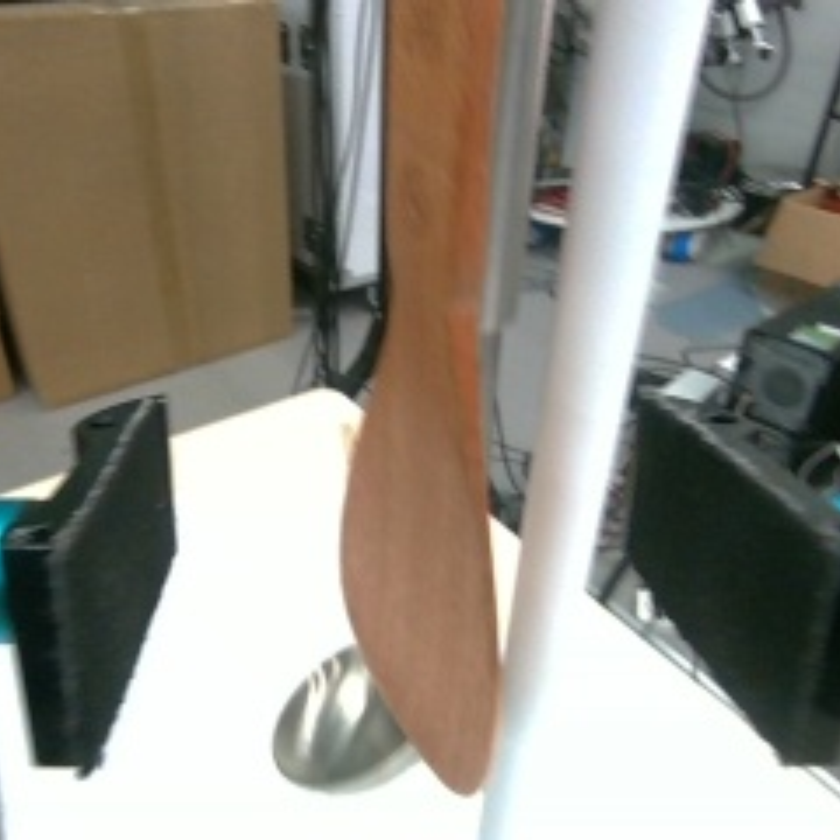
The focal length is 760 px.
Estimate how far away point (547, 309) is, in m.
2.439
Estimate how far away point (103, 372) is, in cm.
197.6
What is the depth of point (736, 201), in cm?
290.2
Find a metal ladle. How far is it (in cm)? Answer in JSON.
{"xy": [341, 743], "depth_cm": 27.0}
